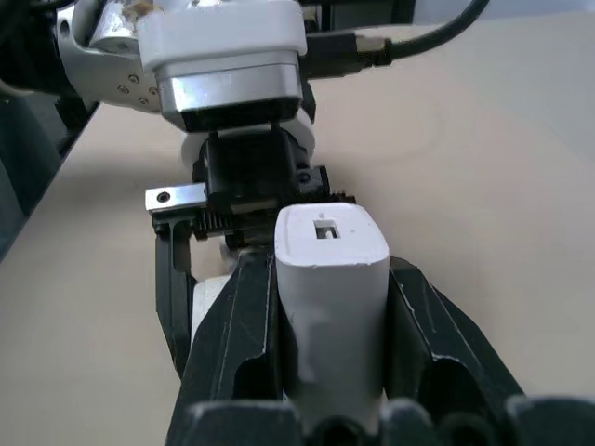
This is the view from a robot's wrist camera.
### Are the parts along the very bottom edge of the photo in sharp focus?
No, the dark parts along the bottom edge appear blurred.

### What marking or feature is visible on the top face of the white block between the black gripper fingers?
There is a small rectangular opening on its top face.

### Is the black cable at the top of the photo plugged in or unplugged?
The black cable is plugged into the robotic equipment.

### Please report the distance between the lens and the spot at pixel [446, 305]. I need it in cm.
Around 6.7 cm.

